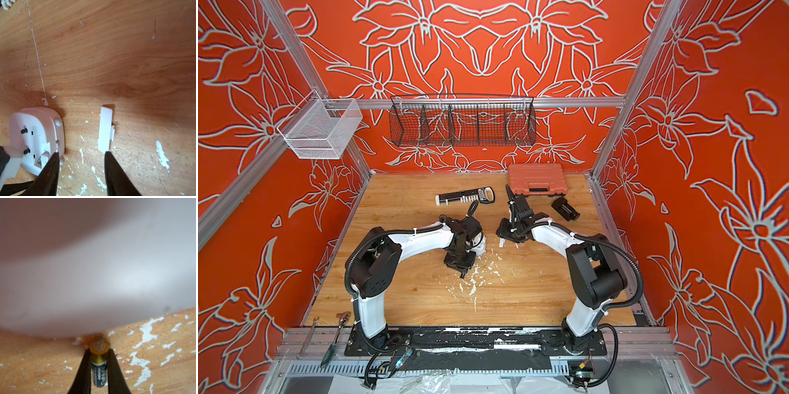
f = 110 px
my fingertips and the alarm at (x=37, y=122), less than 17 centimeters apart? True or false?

true

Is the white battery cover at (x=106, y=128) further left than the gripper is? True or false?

false

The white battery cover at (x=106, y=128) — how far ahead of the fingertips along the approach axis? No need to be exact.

5 centimeters

